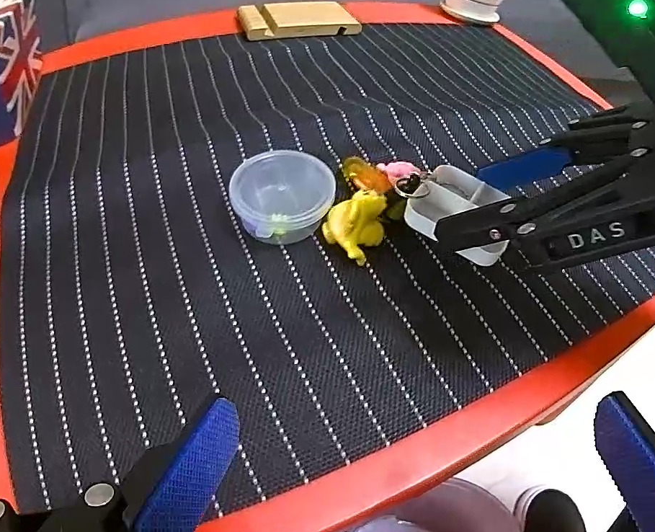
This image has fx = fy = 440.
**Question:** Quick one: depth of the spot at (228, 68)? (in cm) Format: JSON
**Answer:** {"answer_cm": 37.3}

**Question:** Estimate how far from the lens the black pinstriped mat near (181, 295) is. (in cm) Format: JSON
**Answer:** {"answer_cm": 22.3}

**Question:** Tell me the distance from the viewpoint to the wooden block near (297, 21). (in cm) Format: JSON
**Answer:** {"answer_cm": 42.1}

